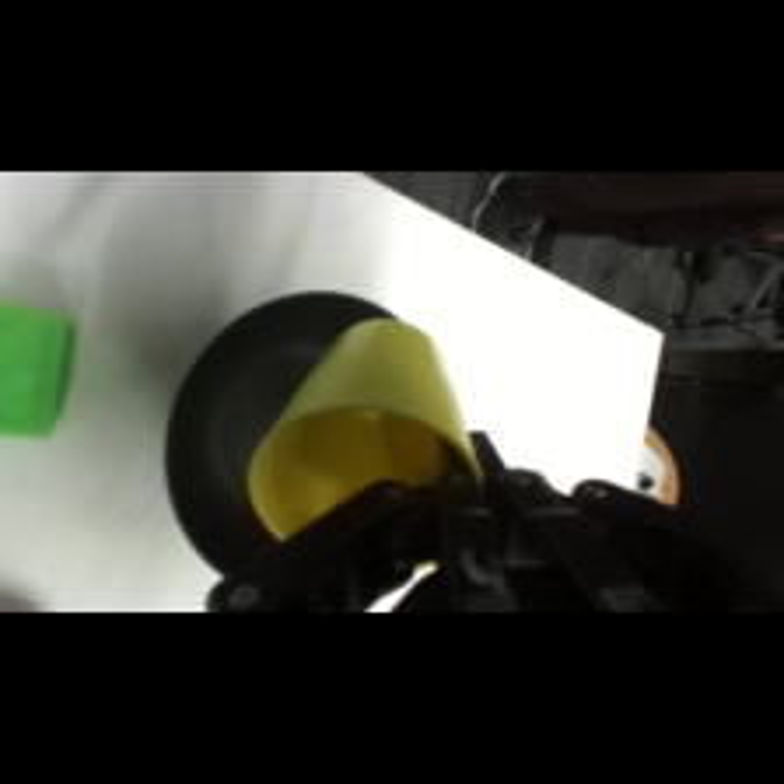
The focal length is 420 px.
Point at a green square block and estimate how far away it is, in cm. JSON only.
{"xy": [36, 348], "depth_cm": 17.7}
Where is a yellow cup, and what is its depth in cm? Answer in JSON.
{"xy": [383, 404], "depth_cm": 12.0}
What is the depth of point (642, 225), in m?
1.087
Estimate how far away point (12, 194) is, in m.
0.204
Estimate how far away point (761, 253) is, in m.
2.016
